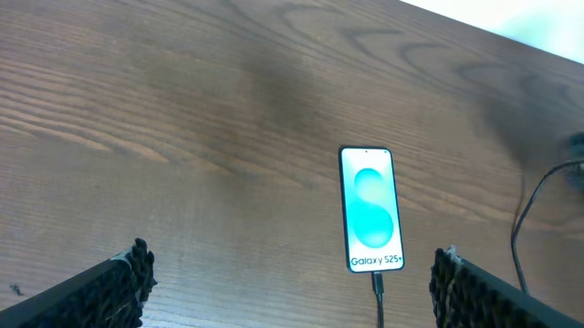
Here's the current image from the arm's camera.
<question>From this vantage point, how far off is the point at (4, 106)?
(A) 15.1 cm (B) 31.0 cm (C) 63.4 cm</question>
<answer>B</answer>
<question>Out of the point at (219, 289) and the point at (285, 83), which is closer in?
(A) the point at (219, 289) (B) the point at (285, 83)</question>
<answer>A</answer>
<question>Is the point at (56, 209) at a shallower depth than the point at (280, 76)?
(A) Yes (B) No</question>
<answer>A</answer>
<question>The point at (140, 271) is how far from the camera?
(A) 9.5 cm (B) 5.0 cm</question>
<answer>A</answer>
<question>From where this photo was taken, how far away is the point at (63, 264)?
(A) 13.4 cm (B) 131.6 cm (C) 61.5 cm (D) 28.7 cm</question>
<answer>D</answer>
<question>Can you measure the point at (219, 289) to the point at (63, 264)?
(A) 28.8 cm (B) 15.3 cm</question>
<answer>B</answer>
